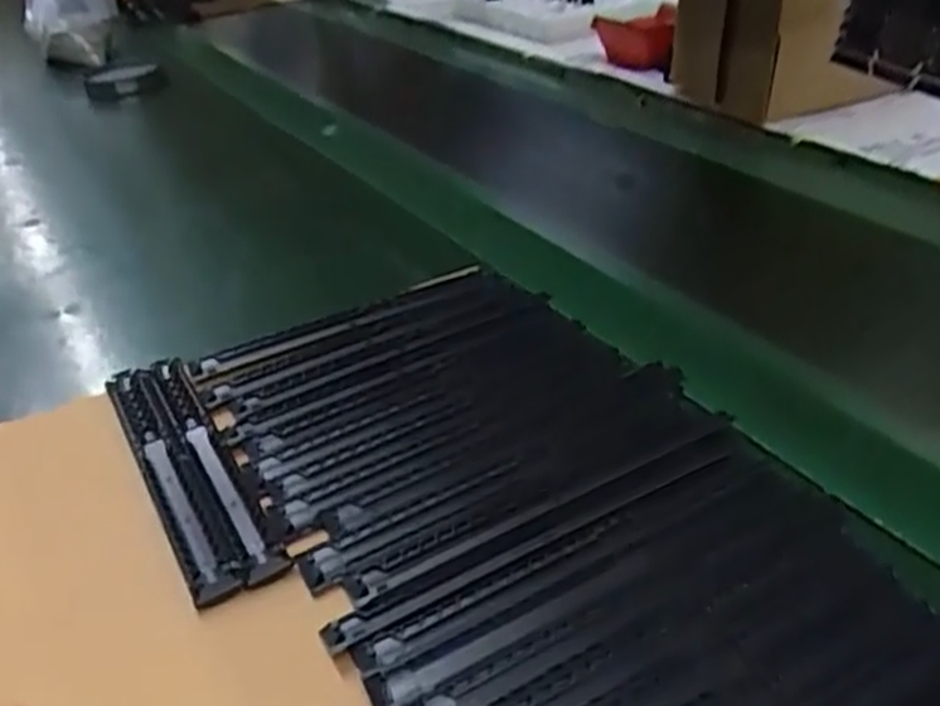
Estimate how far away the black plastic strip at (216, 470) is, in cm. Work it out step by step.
Endpoints: (163, 364), (272, 579)
Real span: about 14.5 cm
Span in the image = sqrt((272 - 163)^2 + (579 - 364)^2) = 241 px
Focal length: about 870 px
Distance from the camera = focal length * real span / span in the image = 870 * 14.5 / 241 = 52.3 cm
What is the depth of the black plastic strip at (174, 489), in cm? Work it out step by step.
Endpoints: (131, 370), (226, 598)
Real span: about 14.6 cm
Span in the image = sqrt((226 - 131)^2 + (598 - 370)^2) = 247 px
Distance from the camera = focal length * real span / span in the image = 870 * 14.6 / 247 = 51.4 cm
